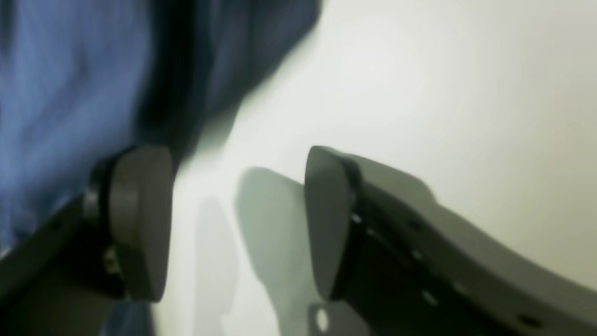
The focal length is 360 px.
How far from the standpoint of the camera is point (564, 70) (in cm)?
9.8

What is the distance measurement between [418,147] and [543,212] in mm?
35

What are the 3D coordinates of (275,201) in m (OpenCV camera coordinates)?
(-0.009, 0.013, 0.138)

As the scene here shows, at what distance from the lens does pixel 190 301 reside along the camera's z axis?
0.528 feet

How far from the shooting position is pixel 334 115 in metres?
0.127

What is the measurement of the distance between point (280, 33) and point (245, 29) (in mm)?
15

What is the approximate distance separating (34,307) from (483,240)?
4.21 inches

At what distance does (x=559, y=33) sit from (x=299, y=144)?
7.7 cm

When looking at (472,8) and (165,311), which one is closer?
(472,8)

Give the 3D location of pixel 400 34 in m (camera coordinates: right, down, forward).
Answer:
(0.030, -0.040, 0.117)

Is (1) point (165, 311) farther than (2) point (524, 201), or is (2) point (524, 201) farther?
(1) point (165, 311)

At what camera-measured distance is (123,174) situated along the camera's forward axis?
0.078m

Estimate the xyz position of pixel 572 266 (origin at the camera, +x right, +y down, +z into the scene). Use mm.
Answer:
(67, 24, 95)

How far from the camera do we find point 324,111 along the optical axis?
12.9 cm

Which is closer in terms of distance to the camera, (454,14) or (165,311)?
(454,14)

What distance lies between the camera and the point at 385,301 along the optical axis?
7.6 centimetres

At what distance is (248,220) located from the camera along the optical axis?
145mm

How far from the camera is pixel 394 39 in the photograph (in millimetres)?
118

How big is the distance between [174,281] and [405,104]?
0.127 meters

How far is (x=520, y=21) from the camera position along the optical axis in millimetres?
103
